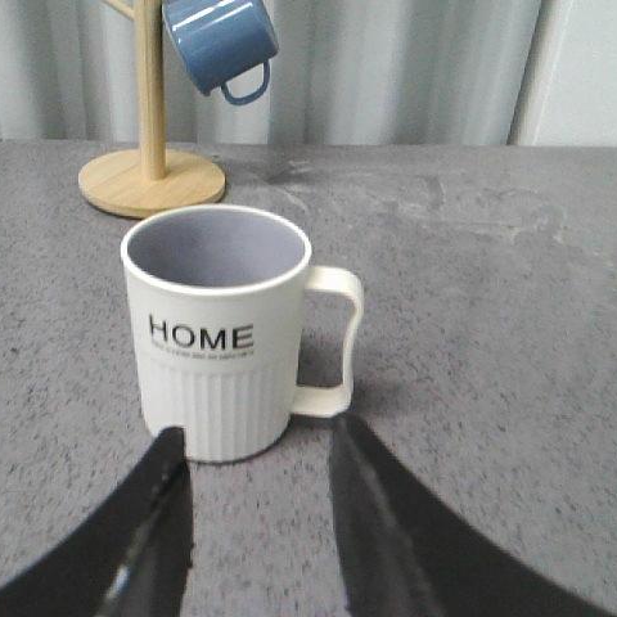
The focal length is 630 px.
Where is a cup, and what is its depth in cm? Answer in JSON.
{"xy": [217, 275], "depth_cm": 32.5}
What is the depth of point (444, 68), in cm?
69.6
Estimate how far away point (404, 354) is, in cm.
37.4
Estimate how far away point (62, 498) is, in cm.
28.0
